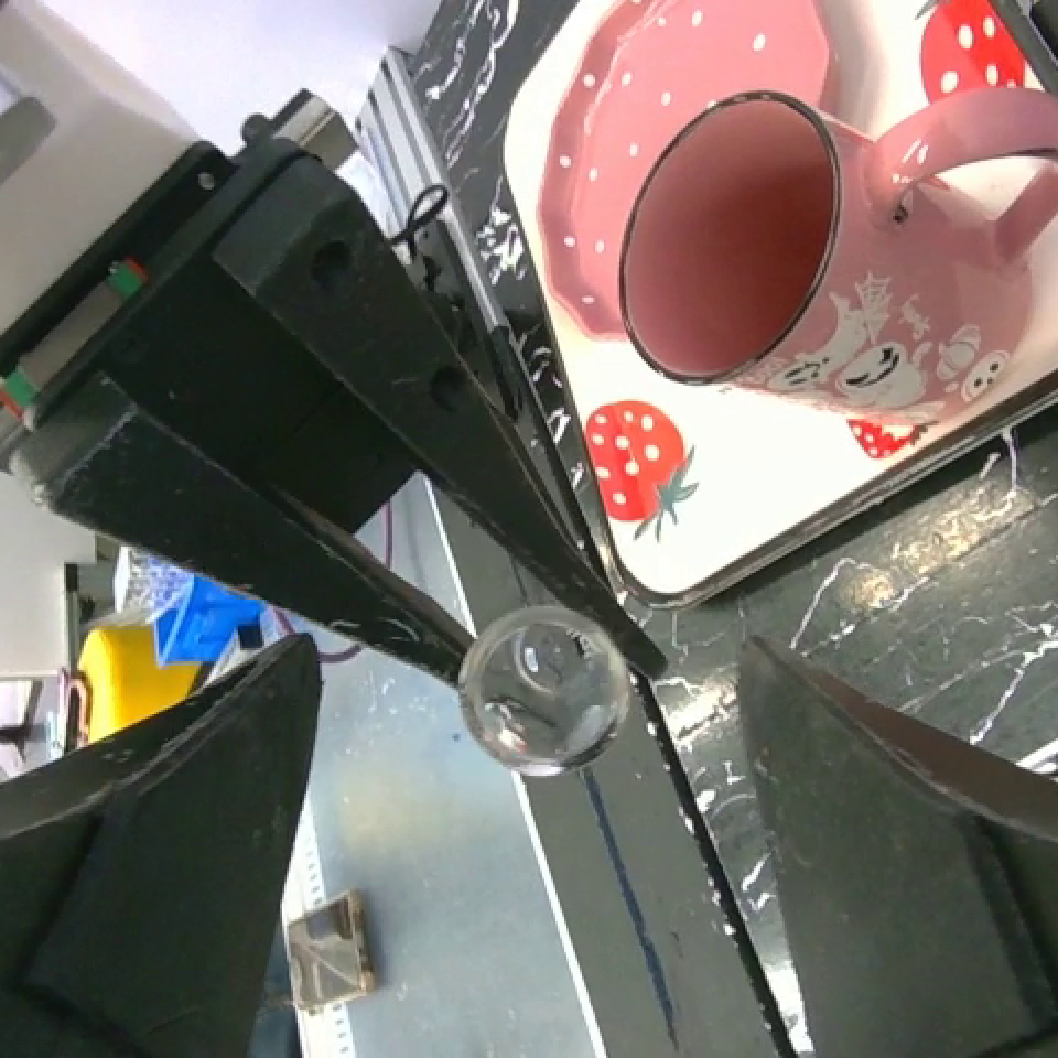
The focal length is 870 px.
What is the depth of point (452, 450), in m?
0.159
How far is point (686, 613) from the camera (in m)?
0.430
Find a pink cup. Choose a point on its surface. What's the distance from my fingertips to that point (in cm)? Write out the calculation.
Where the fingertips would meet: pixel (527, 651), depth ≈ 14.9 cm
Pink cup: pixel (860, 287), depth ≈ 23.8 cm
Ahead = object depth - fingertip depth = 23.8 - 14.9 = 8.9 cm
Right of the fingertips ≈ 9.1 cm
Down from the fingertips ≈ -8.9 cm
Straight-line distance = √(ahead² + right² + down²) = √(8.9² + 9.1² + (-8.9)²) = 15.5 cm
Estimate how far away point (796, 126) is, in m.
0.248
